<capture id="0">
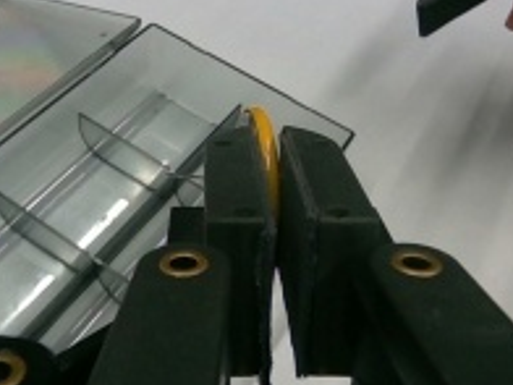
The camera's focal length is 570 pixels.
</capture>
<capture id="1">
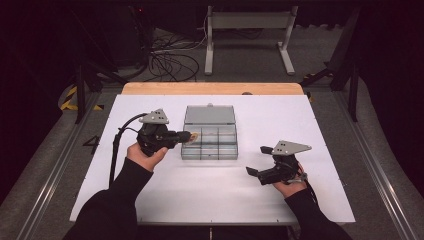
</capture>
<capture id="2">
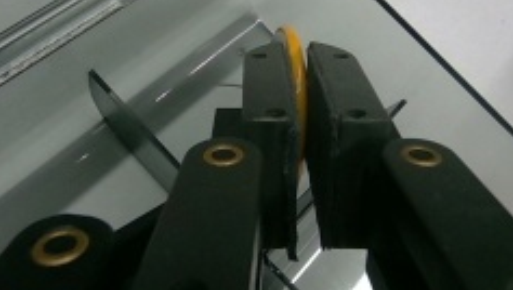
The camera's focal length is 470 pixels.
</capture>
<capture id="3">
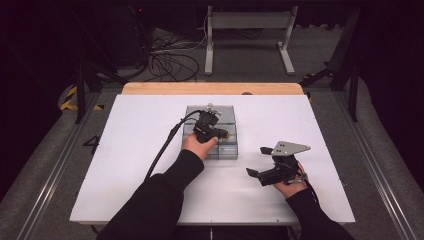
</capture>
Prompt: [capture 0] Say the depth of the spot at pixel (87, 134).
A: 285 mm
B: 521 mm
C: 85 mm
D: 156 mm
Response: A

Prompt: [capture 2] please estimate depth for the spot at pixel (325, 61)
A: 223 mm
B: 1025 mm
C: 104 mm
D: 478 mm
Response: C

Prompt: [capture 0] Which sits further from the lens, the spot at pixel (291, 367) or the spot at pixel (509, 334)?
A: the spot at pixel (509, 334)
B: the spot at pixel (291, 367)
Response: B

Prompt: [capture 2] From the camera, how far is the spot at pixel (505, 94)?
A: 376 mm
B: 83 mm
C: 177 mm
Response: C

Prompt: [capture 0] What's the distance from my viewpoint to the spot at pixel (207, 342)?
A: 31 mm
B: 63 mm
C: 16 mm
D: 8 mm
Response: B

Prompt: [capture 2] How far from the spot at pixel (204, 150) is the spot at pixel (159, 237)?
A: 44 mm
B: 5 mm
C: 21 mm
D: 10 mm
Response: C

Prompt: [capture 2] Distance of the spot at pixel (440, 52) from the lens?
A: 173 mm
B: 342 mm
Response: A

